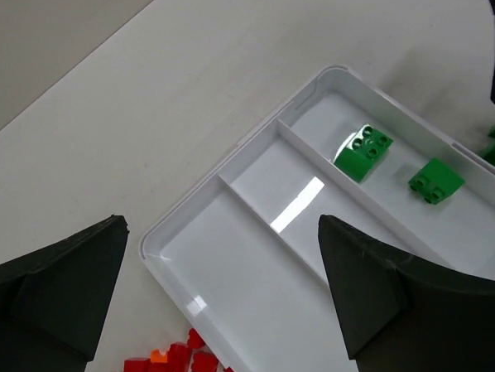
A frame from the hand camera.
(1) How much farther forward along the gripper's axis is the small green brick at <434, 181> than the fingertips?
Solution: Around 3.7 inches to go.
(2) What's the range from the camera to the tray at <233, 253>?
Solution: Around 12.5 inches.
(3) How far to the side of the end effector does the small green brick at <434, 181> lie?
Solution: Estimate: 7.0 inches to the right.
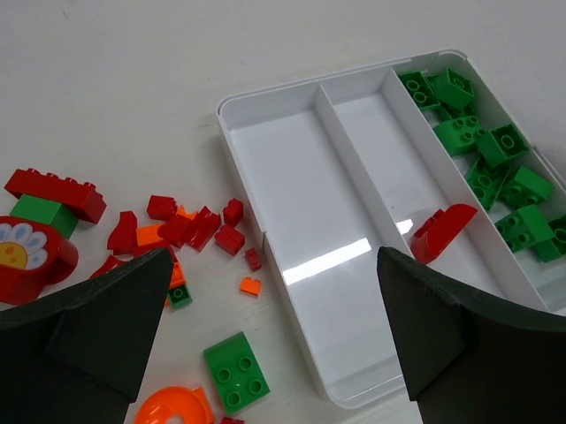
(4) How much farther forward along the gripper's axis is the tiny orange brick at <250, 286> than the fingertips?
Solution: Around 1.9 inches to go.
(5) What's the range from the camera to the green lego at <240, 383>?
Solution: Around 9.1 inches.
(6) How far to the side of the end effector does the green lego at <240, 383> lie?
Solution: Estimate: 1.0 inches to the left.
